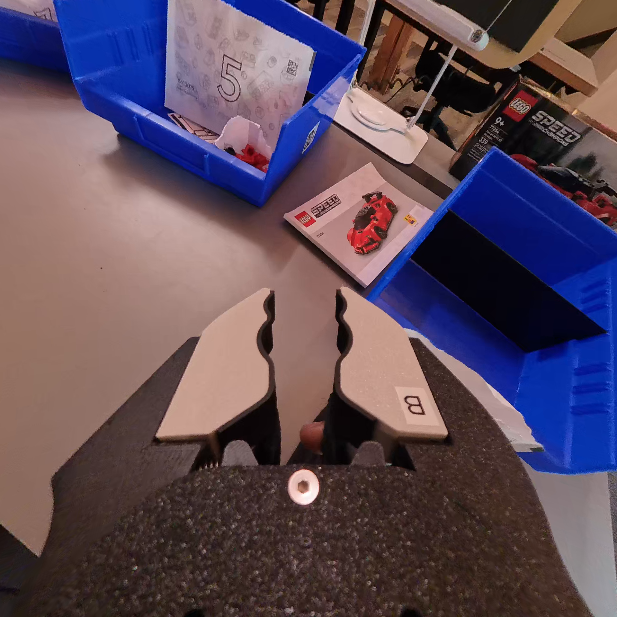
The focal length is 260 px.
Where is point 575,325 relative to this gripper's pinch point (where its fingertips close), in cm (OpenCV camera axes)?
(27.7, 2.6, 12.2)

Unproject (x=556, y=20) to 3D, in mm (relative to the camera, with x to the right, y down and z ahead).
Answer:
(294, -341, 306)

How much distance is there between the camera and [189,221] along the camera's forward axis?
0.886 ft

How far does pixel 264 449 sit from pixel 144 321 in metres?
0.140

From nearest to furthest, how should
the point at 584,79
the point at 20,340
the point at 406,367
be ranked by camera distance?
1. the point at 406,367
2. the point at 20,340
3. the point at 584,79

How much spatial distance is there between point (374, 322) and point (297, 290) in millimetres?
172

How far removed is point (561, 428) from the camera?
221 mm

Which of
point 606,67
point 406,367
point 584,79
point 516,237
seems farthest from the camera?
point 606,67

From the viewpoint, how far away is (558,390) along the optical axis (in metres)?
0.249

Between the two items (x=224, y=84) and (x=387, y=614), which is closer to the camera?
(x=387, y=614)

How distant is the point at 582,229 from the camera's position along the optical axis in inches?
12.69

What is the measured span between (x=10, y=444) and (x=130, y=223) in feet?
0.623

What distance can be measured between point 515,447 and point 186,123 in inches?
18.99

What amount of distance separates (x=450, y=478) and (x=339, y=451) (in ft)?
0.503

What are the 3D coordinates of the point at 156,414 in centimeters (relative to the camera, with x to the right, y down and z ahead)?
(-3.9, 2.7, 6.7)

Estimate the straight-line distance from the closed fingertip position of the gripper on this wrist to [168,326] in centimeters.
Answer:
13.7

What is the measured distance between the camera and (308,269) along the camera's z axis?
0.286 metres

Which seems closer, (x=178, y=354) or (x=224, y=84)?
(x=178, y=354)

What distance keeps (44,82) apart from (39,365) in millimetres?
349

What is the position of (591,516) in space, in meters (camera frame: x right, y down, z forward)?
(0.264, 0.195, 0.242)

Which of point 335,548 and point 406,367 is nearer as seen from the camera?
point 335,548

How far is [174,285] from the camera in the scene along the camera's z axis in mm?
234

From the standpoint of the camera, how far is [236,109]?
313mm

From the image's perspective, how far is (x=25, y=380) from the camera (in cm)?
17.3

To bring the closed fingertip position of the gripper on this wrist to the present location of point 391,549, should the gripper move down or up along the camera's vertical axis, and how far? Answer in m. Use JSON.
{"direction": "down", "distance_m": 0.048}

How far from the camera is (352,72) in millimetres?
359

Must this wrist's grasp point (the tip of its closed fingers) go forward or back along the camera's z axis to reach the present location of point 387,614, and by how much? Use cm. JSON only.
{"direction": "back", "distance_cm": 10.8}
